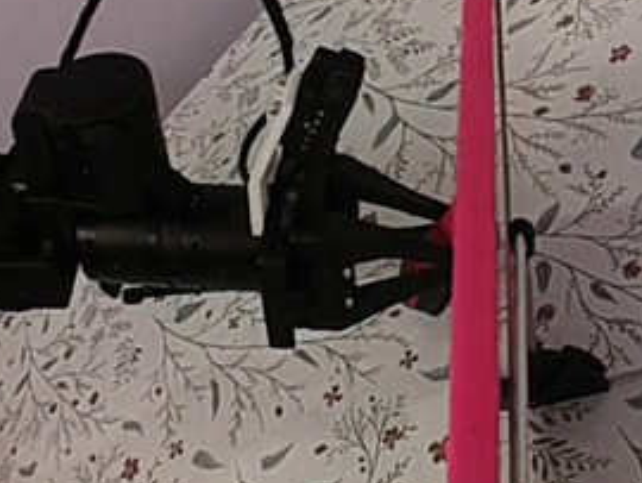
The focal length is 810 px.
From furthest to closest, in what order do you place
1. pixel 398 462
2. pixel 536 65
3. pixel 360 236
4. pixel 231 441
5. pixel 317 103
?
pixel 536 65 > pixel 231 441 > pixel 398 462 > pixel 360 236 > pixel 317 103

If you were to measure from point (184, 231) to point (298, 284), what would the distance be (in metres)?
0.063

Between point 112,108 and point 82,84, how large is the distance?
2.8cm

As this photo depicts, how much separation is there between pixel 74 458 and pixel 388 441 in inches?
11.58

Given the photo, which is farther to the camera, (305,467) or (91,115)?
(305,467)

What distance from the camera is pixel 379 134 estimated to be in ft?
2.051

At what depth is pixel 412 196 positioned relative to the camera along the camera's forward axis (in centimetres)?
42.2

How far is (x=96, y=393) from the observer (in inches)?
25.48

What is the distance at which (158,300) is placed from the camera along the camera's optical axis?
2.203 ft

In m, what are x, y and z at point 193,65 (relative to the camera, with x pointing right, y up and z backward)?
(-0.156, 0.207, -0.954)

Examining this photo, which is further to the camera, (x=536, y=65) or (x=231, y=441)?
(x=536, y=65)

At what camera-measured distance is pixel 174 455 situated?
548 millimetres

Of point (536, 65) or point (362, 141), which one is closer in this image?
point (536, 65)

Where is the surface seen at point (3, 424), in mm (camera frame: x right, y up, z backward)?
(-296, -174, -708)

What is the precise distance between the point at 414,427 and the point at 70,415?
336 mm

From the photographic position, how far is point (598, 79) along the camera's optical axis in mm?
514

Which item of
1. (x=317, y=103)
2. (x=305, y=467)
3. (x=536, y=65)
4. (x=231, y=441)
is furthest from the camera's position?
(x=536, y=65)

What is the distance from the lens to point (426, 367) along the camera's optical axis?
0.463 metres

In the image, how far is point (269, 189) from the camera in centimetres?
37.8

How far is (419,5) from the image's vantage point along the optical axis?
71.2cm

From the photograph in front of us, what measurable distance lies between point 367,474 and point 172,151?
47.4 centimetres

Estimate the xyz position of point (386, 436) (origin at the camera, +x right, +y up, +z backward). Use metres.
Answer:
(0.035, -0.111, -0.452)

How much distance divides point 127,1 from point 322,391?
1.872 ft
